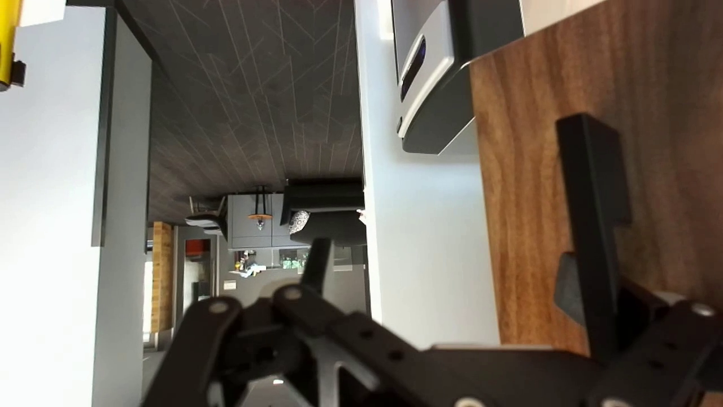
Question: Compared with the floor at 260,74, is the point at 82,39 farther from the camera? Yes or no?
Answer: no

Question: Please determine how far apart the point at 254,23 and the floor at 260,74 are. Use meters.
Answer: 0.56 m

Question: Quick sanity check: the point at 254,23 more than 5 m out from the camera? Yes or no?
Answer: no

Question: i need the depth for the point at 308,53
Use meters.
Answer: 2.68 m

Question: Which one is less deep in the scene, the point at 168,337 or the point at 260,72?
Answer: the point at 260,72

Question: Work out which of the point at 7,168 and the point at 161,239 is closer to the camera.
Answer: the point at 7,168

Question: What's the distance between the point at 7,168 and the point at 168,337 in meters?
Answer: 6.28 m

